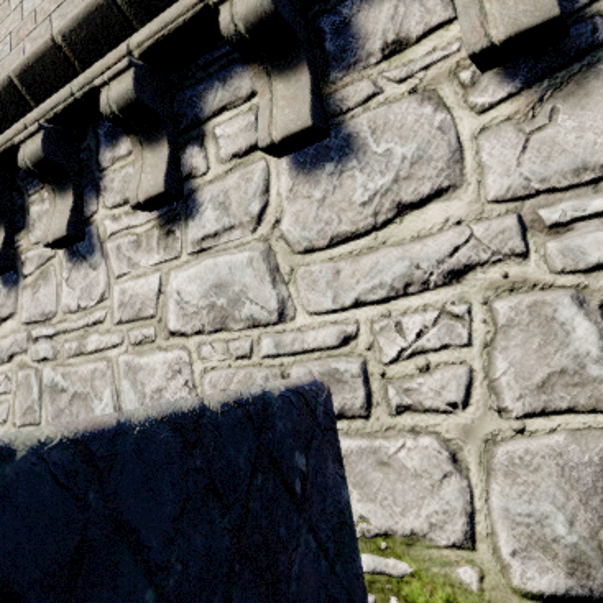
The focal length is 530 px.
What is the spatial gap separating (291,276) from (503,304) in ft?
3.08

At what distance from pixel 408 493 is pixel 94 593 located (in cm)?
163

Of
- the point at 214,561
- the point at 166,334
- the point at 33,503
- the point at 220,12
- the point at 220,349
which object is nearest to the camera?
the point at 33,503

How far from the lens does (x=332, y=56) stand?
8.10 ft

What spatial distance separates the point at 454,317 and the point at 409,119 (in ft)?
2.79

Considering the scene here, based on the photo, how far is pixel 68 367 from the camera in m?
3.61

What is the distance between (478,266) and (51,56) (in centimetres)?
299

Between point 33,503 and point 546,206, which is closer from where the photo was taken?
point 33,503

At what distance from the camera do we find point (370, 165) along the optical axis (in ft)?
7.82

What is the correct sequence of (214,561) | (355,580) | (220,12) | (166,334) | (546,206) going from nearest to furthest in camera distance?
(214,561)
(355,580)
(546,206)
(220,12)
(166,334)

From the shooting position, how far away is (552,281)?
204 centimetres

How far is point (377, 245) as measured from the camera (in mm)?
2378

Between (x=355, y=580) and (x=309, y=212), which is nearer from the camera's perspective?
(x=355, y=580)

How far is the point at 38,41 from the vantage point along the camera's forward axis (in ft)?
10.4

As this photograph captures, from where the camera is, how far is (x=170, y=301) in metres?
3.07

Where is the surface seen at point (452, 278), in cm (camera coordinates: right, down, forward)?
(58, -11, 222)

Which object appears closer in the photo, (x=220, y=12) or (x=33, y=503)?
(x=33, y=503)

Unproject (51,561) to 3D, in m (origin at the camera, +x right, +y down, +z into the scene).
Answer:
(-0.40, 0.40, 0.85)

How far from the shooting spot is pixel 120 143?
333cm

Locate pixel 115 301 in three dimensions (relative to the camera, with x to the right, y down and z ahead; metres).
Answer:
(-1.22, 0.00, 3.34)

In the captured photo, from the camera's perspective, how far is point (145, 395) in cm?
318

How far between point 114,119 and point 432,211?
1954 millimetres

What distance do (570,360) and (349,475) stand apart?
101 centimetres
